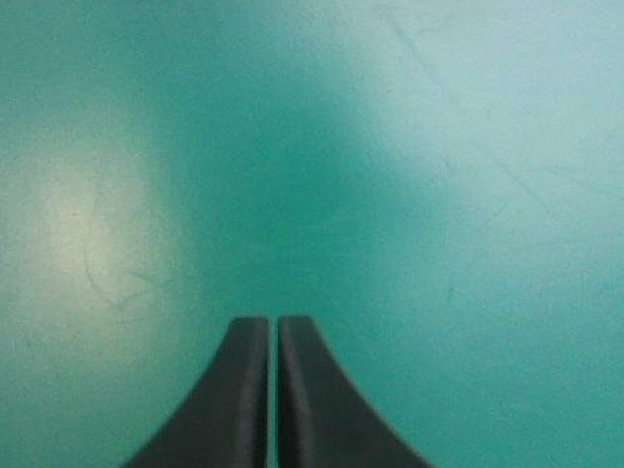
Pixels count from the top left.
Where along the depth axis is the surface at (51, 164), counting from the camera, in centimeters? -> About 22cm from the camera.
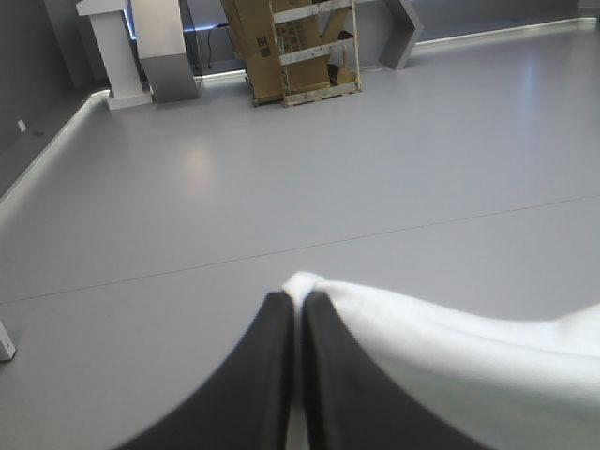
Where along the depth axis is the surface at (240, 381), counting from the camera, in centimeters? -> About 8cm from the camera.
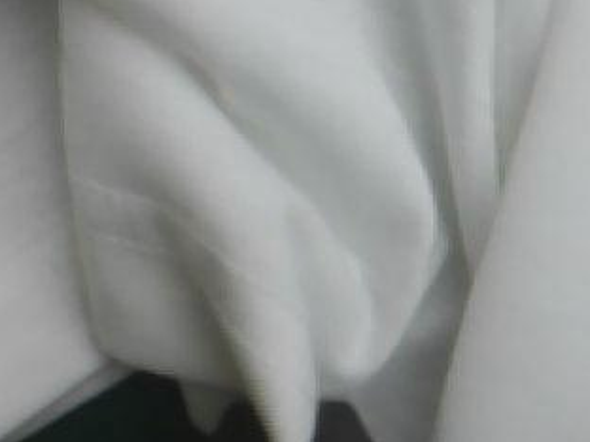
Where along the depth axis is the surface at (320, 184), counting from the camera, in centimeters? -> About 12cm from the camera.
